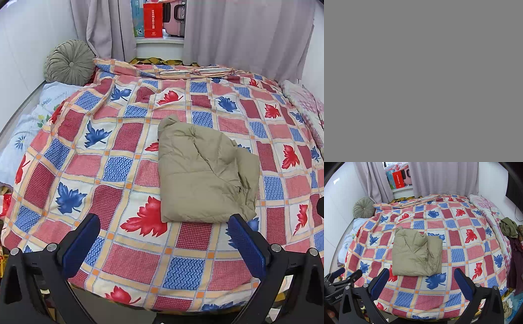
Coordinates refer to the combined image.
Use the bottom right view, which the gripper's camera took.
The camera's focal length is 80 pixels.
Question: Please check if the jacket at (416, 254)'s width goes beyond 25 cm. Write 1 for yes and 0 for no.
Answer: 1

